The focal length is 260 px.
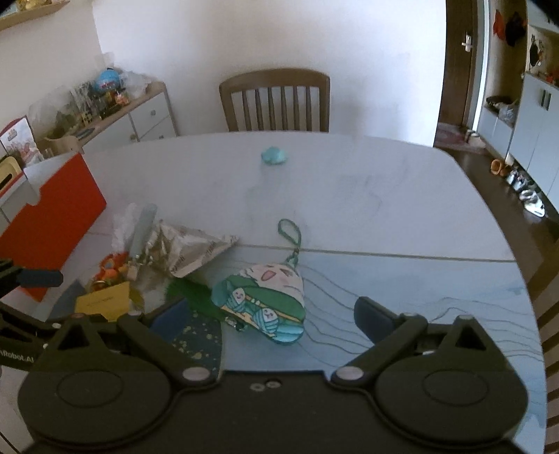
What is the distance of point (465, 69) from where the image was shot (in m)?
1.677

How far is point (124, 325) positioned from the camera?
7.5 centimetres

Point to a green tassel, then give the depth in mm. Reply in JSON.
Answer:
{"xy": [196, 293], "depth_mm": 231}

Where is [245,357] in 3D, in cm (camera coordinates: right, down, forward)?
(-2.3, 9.3, 18.7)

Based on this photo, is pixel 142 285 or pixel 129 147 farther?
pixel 129 147

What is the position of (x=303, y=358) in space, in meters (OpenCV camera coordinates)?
(0.021, 0.091, 0.183)

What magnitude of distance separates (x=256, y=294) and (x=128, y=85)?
121.1cm

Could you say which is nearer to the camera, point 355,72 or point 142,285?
point 142,285

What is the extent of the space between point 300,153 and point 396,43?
0.855m

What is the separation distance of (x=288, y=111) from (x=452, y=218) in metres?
0.907

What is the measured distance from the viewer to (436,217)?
0.890 feet

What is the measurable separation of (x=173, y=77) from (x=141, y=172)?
871 millimetres

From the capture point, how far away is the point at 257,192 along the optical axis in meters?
0.336

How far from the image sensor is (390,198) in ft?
0.991

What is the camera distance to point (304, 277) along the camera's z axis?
0.236 m

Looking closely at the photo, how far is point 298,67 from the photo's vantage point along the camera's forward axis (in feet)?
2.968

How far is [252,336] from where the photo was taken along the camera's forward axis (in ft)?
0.658

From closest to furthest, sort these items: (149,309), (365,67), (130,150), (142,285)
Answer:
(149,309) < (142,285) < (130,150) < (365,67)

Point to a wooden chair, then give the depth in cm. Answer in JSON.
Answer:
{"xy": [276, 98], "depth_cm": 97.0}
